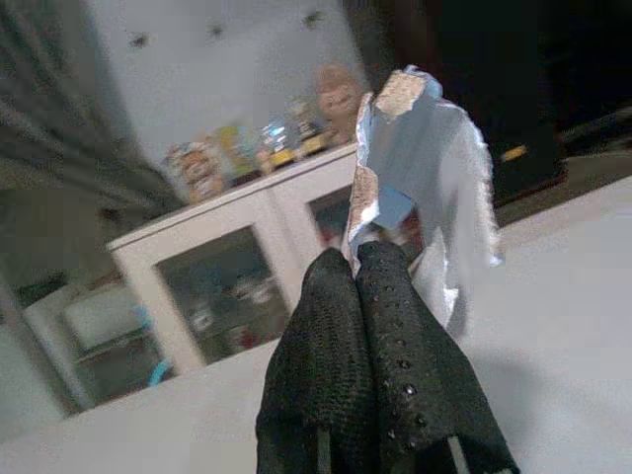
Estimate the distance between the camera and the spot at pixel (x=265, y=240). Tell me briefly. 89.9 cm, roughly.
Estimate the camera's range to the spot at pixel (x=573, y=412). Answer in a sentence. It's about 24.8 cm away.
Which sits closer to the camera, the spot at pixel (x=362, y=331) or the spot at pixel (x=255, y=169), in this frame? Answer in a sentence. Pretty sure it's the spot at pixel (x=362, y=331).
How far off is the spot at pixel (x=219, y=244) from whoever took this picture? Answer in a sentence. The spot at pixel (x=219, y=244) sits about 90.2 cm away.
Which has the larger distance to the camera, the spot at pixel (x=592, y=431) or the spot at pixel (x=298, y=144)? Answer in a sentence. The farther one is the spot at pixel (x=298, y=144).
